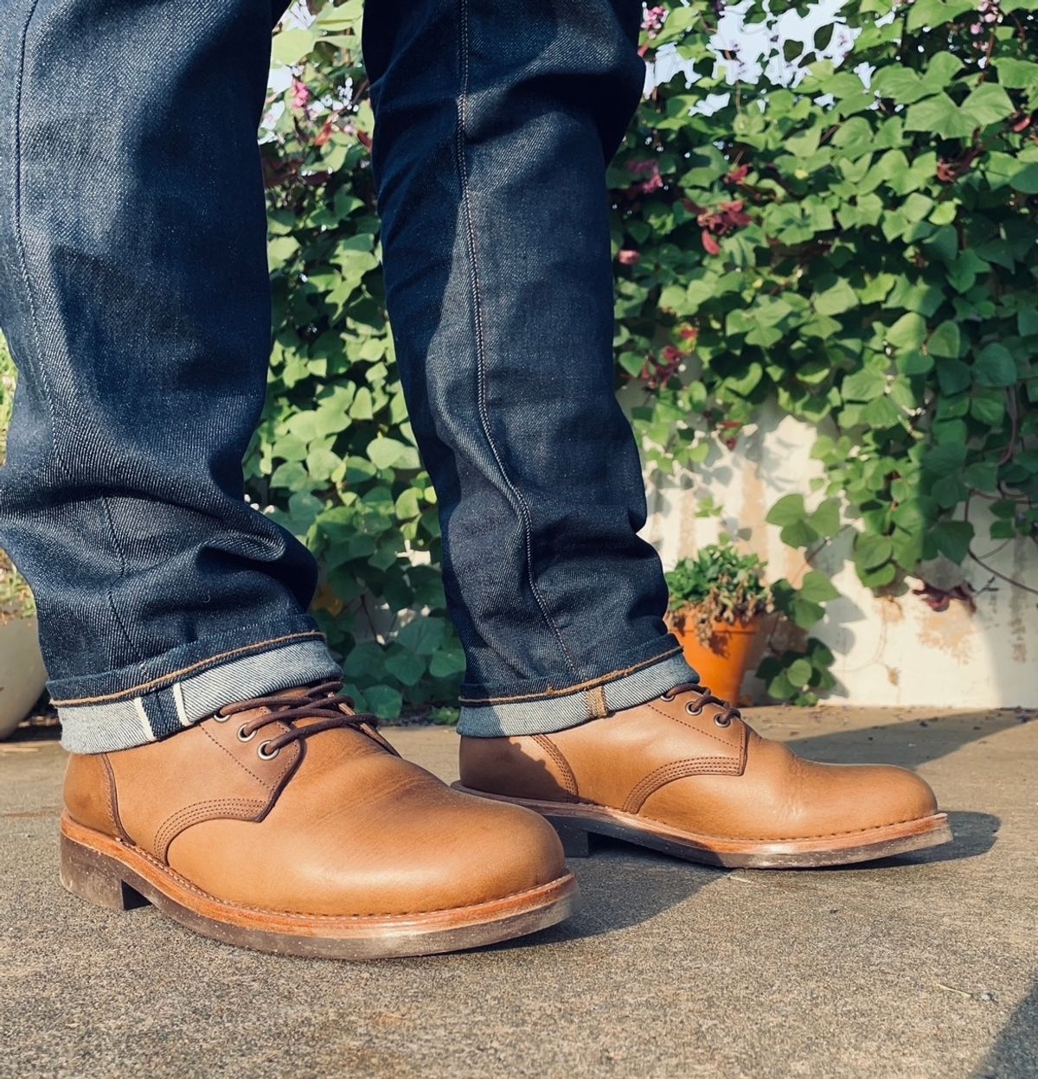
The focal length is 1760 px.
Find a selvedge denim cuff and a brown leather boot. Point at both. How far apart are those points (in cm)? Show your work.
Selvedge denim cuff: at (191, 692), depth: about 97.1 cm
Brown leather boot: at (304, 839), depth: about 93.5 cm
Gap in the image plane: about 10.0 cm
Depth gap = 97.1 - 93.5 = 3.6 cm
Distance = sqrt(gap in the image plane^2 + depth gap^2) = sqrt(10.0^2 + 3.6^2) = 10.6 cm
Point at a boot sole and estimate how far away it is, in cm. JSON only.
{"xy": [297, 932], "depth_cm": 91.5}
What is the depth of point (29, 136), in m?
0.948
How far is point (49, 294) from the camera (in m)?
0.946
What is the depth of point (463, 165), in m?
1.178
